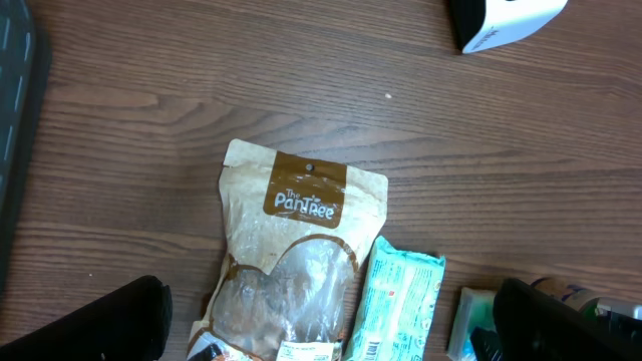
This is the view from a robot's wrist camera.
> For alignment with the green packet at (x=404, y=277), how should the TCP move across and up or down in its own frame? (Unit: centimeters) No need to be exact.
right by 8, down by 14
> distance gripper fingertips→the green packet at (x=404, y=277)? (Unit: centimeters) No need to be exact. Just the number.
23
